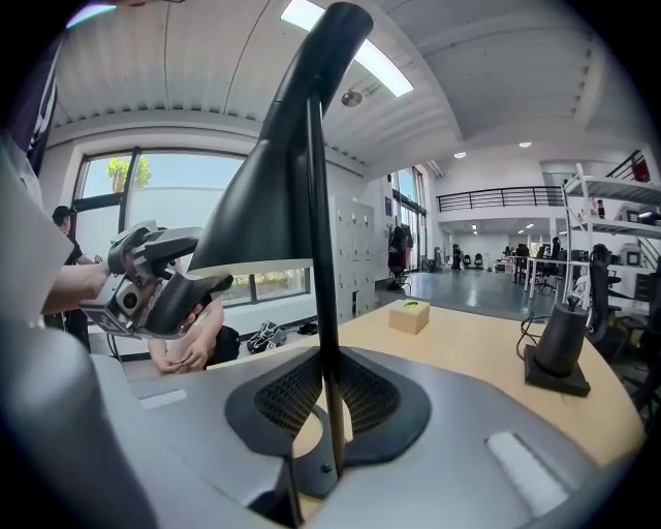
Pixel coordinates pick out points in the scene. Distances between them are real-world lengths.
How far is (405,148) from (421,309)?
2796 mm

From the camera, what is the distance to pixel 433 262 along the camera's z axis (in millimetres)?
5044

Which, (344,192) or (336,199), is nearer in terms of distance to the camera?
(336,199)

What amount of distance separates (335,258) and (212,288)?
1893mm

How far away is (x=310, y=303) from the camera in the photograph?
2406 mm

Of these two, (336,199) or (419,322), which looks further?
(336,199)

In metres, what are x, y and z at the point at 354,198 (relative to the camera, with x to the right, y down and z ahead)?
(0.368, -1.088, 2.275)

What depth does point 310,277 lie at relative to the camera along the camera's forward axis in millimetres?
2647

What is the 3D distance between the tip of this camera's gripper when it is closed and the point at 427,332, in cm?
58.5

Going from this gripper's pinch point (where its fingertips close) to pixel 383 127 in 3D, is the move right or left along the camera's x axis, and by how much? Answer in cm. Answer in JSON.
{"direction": "right", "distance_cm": 75.5}

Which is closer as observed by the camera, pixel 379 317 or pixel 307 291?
pixel 379 317

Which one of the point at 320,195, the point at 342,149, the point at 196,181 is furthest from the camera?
the point at 342,149

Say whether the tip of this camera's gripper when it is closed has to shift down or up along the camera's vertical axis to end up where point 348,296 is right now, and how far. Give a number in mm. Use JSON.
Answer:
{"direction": "down", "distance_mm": 333}

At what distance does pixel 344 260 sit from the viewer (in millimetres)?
2149

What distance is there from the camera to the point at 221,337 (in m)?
0.75

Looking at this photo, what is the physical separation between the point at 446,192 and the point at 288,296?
6.37 m

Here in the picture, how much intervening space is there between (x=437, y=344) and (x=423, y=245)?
5828 millimetres

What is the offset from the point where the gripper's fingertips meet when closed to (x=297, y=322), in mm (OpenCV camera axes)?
(-494, 761, 2177)

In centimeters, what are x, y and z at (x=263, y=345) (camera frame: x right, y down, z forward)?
(-70.2, 79.9, 147.3)

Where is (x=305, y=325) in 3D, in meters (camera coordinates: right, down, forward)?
(-0.361, 0.795, 2.109)

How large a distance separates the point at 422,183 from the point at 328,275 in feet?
22.48

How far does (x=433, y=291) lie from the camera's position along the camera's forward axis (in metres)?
2.88

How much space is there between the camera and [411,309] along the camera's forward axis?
0.56 m

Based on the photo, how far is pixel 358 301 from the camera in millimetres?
2369

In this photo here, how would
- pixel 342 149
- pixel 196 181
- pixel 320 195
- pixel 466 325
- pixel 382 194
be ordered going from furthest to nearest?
1. pixel 382 194
2. pixel 342 149
3. pixel 196 181
4. pixel 466 325
5. pixel 320 195

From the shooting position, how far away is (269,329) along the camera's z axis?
171.1cm

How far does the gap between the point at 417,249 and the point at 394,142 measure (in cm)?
395.8
